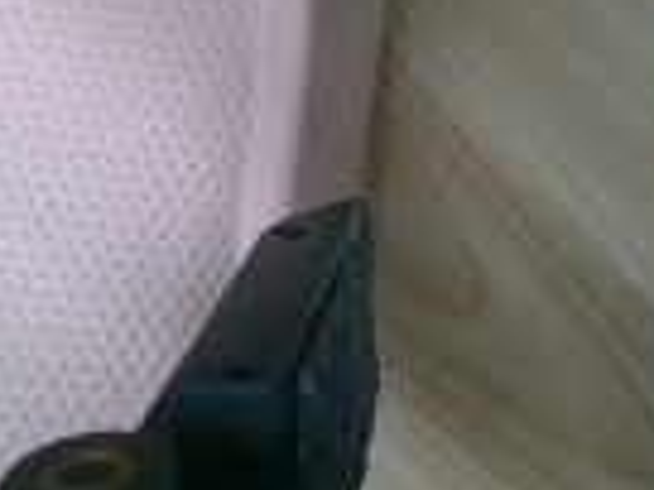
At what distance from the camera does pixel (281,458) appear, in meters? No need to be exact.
0.07 metres
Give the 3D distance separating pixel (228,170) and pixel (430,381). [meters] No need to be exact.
0.05 metres
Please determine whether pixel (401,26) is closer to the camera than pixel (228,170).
Nope
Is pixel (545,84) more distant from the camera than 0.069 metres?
Yep
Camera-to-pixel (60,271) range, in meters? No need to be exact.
0.13 metres
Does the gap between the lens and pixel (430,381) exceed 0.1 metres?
Yep
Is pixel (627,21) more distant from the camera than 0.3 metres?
Nope
